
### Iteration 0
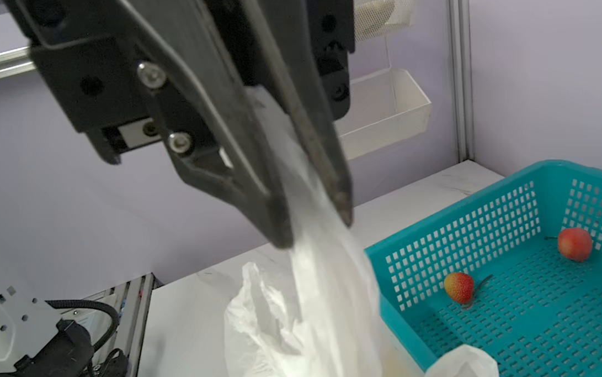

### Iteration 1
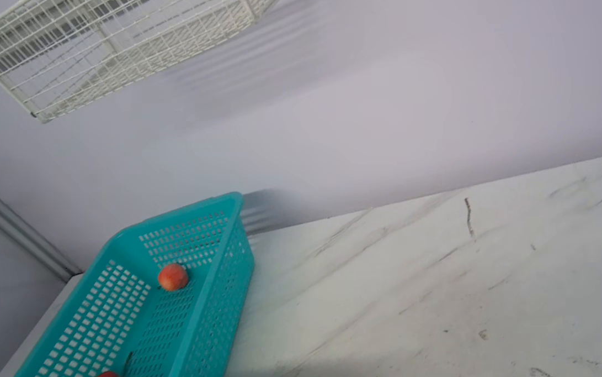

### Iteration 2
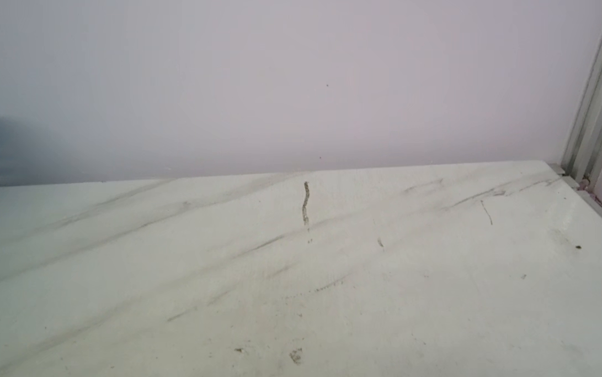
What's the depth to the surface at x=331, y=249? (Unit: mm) about 309 millimeters
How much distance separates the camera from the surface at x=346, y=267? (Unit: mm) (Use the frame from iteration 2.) about 291 millimeters
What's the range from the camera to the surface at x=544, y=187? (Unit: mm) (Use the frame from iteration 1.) about 448 millimeters
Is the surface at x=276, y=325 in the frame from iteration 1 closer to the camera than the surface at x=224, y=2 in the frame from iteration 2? no
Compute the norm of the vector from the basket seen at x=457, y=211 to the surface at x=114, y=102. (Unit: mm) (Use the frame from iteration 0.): about 443 millimeters
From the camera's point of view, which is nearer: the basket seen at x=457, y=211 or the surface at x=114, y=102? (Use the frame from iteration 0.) the surface at x=114, y=102
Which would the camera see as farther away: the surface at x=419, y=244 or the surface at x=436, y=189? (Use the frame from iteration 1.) the surface at x=436, y=189
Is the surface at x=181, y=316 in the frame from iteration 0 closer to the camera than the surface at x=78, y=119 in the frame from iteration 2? no
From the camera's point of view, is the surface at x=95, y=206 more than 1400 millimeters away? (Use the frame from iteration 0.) no
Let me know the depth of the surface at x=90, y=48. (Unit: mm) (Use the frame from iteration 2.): about 389 millimeters
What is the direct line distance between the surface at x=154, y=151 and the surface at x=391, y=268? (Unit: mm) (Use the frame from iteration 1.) about 417 millimeters
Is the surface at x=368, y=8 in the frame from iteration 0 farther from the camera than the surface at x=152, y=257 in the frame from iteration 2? yes
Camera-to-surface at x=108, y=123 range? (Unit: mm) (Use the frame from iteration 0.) about 131 millimeters
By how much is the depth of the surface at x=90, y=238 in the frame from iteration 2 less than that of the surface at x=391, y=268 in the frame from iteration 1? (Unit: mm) 121 millimeters
